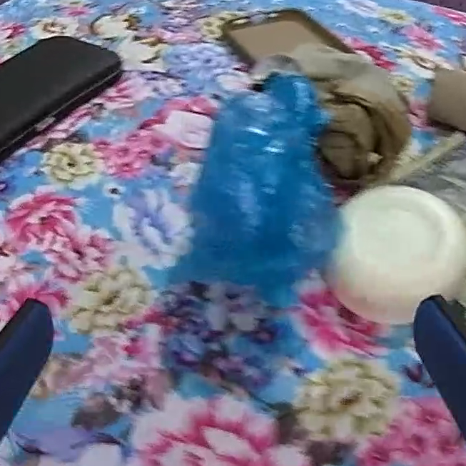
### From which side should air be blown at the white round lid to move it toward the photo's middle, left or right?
right

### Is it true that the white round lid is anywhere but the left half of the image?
yes

